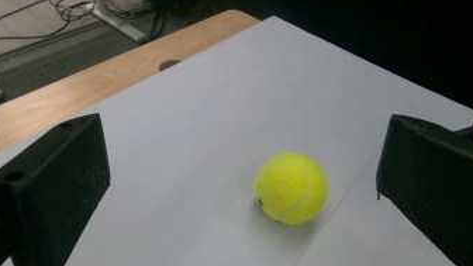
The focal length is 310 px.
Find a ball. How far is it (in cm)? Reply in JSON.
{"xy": [292, 187], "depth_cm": 26.0}
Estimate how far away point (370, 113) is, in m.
0.44
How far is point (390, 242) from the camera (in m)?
0.30
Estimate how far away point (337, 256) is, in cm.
28.6
